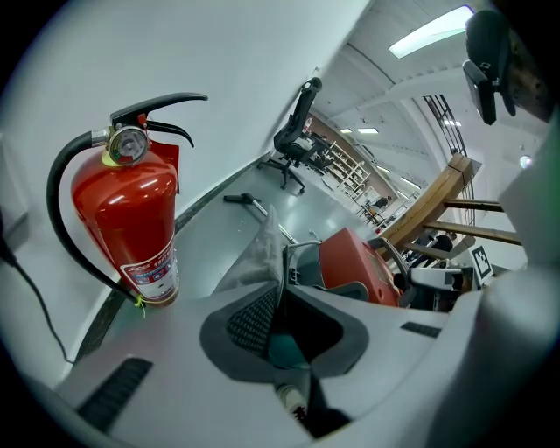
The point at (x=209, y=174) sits 52.4 cm from the camera.
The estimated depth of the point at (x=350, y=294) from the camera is 11.9 cm.
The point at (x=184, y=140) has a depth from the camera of 25.2 cm.
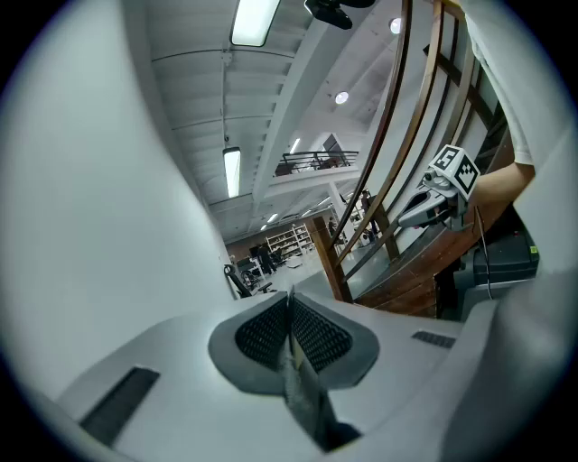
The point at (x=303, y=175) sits 381.7 cm from the camera.
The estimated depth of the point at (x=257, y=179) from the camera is 255.7 cm.
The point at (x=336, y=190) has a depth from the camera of 416.7 cm.
